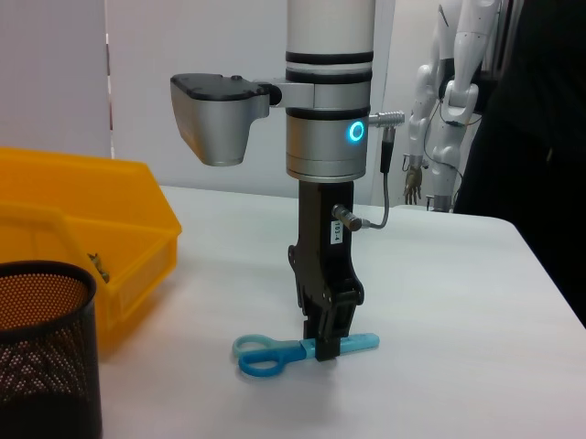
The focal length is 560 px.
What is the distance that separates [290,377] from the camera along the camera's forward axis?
0.421 metres

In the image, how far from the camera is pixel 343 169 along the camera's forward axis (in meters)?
0.355

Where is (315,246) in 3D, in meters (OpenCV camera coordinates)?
(0.020, 0.017, 0.384)

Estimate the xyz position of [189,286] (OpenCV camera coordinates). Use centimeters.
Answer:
(-9.6, 6.4, 55.2)

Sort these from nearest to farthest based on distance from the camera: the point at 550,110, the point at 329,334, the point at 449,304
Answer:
1. the point at 329,334
2. the point at 449,304
3. the point at 550,110

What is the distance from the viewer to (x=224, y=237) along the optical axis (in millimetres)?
679

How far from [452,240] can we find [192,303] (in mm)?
356

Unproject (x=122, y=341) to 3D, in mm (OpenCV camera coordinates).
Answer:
(-133, 97, 454)

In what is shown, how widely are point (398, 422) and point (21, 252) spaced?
11.55 inches

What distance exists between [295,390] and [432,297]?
213 millimetres

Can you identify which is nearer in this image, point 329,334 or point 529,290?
point 329,334

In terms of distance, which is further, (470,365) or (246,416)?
(470,365)

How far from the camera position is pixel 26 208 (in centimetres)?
39.0

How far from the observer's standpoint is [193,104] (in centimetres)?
31.7

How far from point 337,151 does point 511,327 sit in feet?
0.908

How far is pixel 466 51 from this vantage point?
6.084 feet

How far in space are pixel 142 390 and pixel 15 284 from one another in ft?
0.385

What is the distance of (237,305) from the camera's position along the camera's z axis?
521mm

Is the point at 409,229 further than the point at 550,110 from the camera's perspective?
No

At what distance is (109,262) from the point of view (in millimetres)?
537

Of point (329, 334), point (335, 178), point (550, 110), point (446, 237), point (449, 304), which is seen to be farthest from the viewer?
point (550, 110)

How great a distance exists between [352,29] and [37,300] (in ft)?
0.824

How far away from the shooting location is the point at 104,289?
40.2cm
